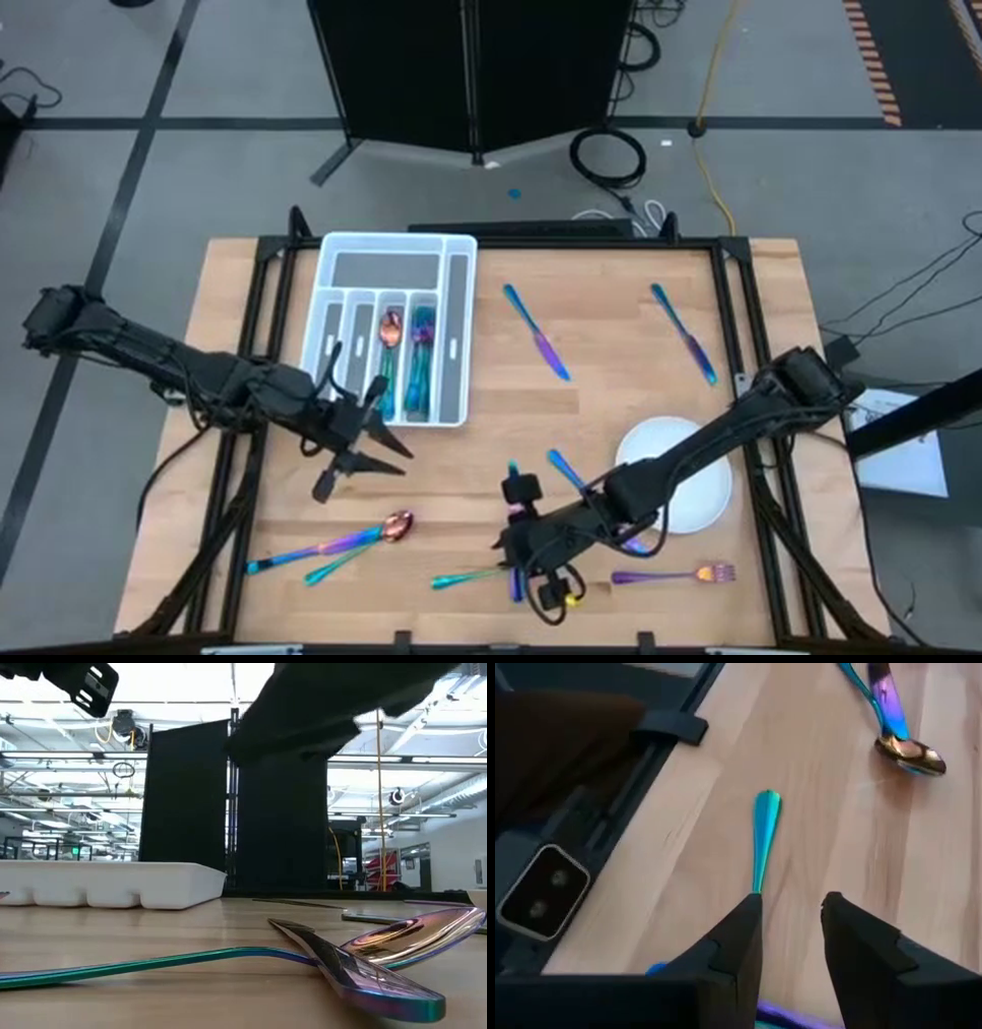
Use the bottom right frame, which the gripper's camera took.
In this image, how far are the gripper's fingertips from the teal handle at pixel 763,838 (inches)?
4.4 inches
